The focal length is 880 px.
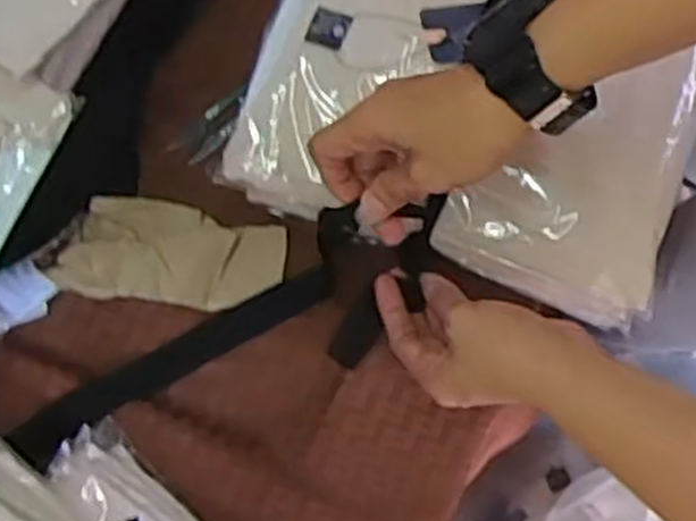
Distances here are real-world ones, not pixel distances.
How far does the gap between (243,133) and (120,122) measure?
0.112m

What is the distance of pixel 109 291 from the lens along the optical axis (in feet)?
1.980

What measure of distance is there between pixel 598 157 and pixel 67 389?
0.371 meters

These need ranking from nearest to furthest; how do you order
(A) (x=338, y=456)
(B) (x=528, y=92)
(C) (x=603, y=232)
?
(B) (x=528, y=92), (C) (x=603, y=232), (A) (x=338, y=456)

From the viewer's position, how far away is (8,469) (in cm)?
45.3

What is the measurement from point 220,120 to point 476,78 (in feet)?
0.857

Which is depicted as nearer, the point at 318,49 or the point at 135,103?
the point at 318,49

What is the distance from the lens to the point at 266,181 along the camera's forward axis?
0.549 m

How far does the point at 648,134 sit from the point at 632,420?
0.634 ft

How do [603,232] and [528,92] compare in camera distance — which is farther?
[603,232]

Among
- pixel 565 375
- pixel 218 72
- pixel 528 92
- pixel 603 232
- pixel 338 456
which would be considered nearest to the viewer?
pixel 528 92

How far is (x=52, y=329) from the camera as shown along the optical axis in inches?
23.82

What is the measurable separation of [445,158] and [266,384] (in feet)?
0.755

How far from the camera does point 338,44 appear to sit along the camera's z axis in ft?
1.785

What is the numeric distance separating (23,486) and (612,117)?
15.17 inches

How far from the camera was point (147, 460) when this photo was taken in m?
0.573

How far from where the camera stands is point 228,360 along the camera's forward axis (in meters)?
0.597

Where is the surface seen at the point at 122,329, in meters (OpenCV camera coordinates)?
(-0.153, 0.047, 0.604)

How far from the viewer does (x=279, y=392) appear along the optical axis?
1.939ft

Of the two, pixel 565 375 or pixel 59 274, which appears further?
pixel 59 274

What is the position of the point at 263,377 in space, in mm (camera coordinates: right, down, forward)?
(-56, 78, 595)

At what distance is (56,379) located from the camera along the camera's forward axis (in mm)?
586

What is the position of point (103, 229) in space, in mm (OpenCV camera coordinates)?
(-165, -21, 602)
